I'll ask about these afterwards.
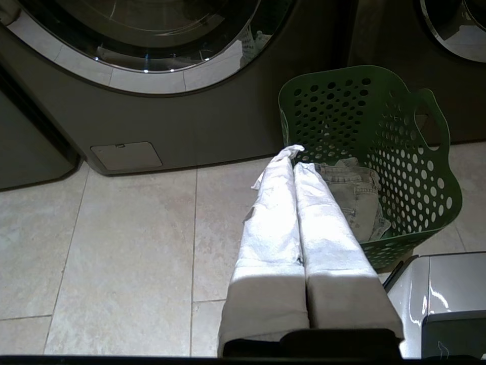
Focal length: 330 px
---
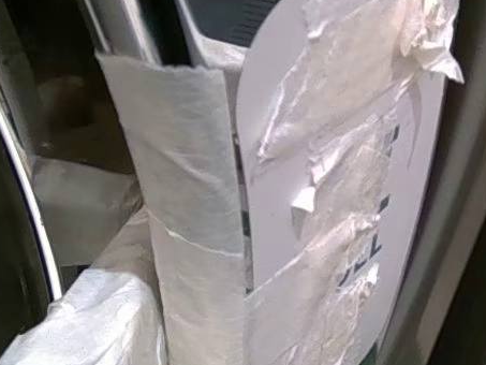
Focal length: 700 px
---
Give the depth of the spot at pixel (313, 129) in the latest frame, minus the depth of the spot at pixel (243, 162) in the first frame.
-874 millimeters.
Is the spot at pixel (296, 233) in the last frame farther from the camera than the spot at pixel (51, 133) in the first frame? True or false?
False.
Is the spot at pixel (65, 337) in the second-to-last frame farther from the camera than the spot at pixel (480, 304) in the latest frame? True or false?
True.
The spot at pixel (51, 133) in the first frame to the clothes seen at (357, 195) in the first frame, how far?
816 millimeters.
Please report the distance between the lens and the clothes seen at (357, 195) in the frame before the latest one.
774 millimeters.
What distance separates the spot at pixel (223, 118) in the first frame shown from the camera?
829 millimeters.
